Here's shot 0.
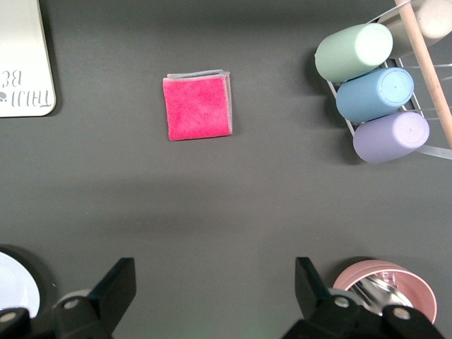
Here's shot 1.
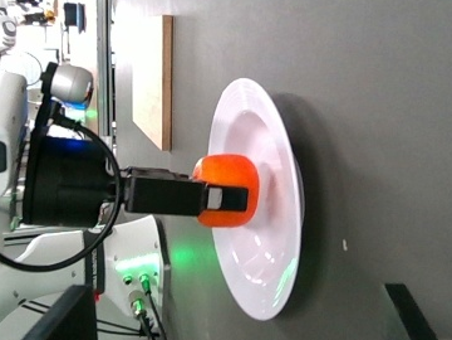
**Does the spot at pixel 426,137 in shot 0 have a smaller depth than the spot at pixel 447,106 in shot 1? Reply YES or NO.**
NO

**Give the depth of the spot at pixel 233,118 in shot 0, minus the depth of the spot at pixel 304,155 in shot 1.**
11.5 cm

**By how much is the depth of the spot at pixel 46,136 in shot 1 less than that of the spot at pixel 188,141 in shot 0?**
14.5 cm

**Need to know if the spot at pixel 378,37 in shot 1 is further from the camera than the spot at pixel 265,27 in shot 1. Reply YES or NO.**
NO

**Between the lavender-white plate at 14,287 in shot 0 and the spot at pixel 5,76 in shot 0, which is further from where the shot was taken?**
The lavender-white plate at 14,287 in shot 0

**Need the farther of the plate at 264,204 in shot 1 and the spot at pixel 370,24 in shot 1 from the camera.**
The plate at 264,204 in shot 1

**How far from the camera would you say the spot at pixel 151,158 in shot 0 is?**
54.9 cm

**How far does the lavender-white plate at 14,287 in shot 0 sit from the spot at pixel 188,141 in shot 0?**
51.4 cm

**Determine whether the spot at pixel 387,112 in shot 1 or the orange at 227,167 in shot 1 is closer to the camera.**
The spot at pixel 387,112 in shot 1

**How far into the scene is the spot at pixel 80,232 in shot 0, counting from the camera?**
58.8 cm

